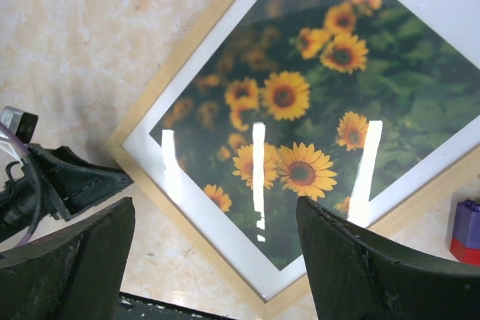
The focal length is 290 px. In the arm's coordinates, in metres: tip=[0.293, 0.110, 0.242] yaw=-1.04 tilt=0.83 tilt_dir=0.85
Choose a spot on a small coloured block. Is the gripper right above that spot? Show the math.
Small coloured block: pixel (479, 230)
Spot straight below the gripper: (277, 161)
Gap right in the picture: about 0.203 m
Gap up in the picture: about -0.059 m
Picture right, in the arm's axes = (cos(yaw), sin(yaw)) = (cos(-1.04), sin(-1.04)) = (0.506, -0.862)
Picture up, in the arm's axes = (-sin(yaw), cos(yaw)) = (0.862, 0.506)
Move = gap right * picture right + gap up * picture up = 0.203 * (0.506, -0.862) + (-0.059) * (0.862, 0.506) = (0.052, -0.205) m
Goal = tip + move = (0.293, 0.110) + (0.052, -0.205) = (0.345, -0.095) m
Distance to move = sqrt(0.052^2 + (-0.205)^2) = 0.211 m
Lined up (within 0.02 m)? 0.211 >= 0.02, so no
